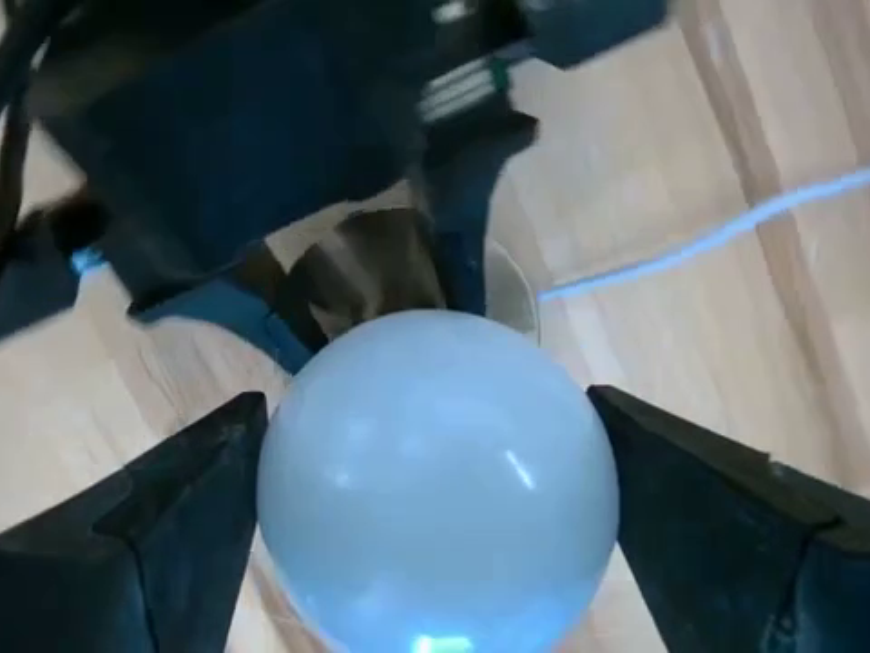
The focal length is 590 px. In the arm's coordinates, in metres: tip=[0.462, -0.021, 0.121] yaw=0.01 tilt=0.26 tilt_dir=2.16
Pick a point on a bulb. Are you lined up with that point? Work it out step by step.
Bulb: pixel (432, 474)
Where the gripper would land: (428, 426)
Gap right in the picture ≈ 0.002 m
Gap up in the picture ≈ 0.001 m
Picture right, in the arm's axes = (cos(yaw), sin(yaw)) = (cos(0.01), sin(0.01)) = (1.000, 0.010)
Picture up, in the arm's axes = (-sin(yaw), cos(yaw)) = (-0.010, 1.000)
Move = gap right × picture right + gap up × picture up = 0.002 × (1.000, 0.010) + 0.001 × (-0.010, 1.000) = (0.002, 0.001) m
New position = tip + move = (0.462, -0.021) + (0.002, 0.001) = (0.464, -0.020) m
Distance to move = √(0.002² + 0.001²) = 0.002 m
Lined up (within 0.02 m)? 0.002 < 0.02, so yes
